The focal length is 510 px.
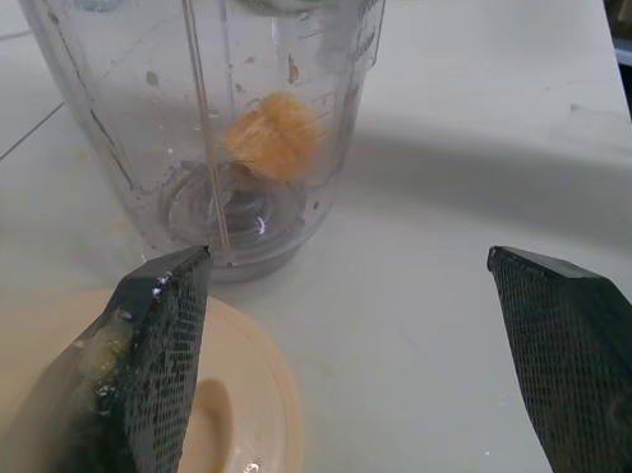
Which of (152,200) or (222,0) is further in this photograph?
(152,200)

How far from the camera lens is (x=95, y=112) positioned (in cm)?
15.2

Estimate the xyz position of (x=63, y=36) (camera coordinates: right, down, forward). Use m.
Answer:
(-0.068, -0.054, 0.131)

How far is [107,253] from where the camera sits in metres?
0.249

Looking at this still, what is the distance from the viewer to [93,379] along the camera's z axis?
5.8cm

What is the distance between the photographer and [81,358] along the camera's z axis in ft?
0.200

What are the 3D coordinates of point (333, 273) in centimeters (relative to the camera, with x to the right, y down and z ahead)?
(0.9, 1.8, 24.6)

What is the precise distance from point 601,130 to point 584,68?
9.2 cm

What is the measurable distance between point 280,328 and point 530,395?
14.4 centimetres

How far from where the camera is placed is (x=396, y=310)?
232mm

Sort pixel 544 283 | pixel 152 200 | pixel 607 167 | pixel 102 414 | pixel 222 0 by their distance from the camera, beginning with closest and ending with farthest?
pixel 102 414
pixel 544 283
pixel 222 0
pixel 152 200
pixel 607 167

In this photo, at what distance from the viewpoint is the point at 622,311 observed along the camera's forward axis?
0.070 meters

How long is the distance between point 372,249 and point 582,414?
0.617ft

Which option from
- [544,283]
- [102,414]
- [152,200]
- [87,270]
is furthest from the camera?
[87,270]

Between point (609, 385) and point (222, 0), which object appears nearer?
point (609, 385)

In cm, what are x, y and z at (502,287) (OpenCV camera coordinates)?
(3.7, 1.0, 10.1)

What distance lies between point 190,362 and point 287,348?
13.0 cm

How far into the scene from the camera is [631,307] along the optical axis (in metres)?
0.071

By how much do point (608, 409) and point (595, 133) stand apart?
1.094 feet

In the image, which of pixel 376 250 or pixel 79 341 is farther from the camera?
pixel 376 250

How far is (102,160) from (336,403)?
0.126 metres

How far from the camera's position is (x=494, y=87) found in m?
0.377

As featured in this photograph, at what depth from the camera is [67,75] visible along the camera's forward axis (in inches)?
5.63
